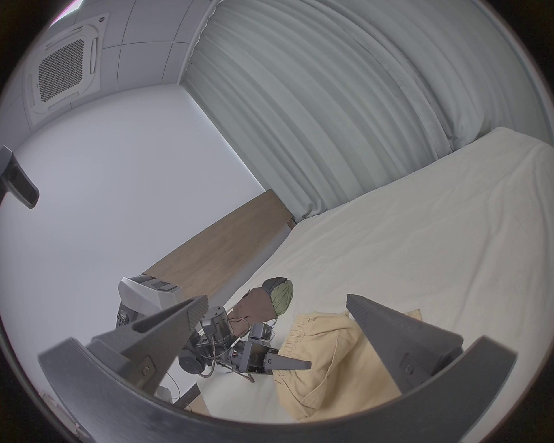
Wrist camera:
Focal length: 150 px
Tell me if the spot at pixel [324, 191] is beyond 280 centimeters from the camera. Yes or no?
no

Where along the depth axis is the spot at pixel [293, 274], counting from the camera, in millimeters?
741 millimeters

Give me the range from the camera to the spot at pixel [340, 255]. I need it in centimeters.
61.6 centimeters

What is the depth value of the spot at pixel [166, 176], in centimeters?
104.3 centimeters

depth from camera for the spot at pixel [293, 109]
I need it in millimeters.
1017 millimeters

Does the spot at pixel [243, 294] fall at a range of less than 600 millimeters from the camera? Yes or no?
no

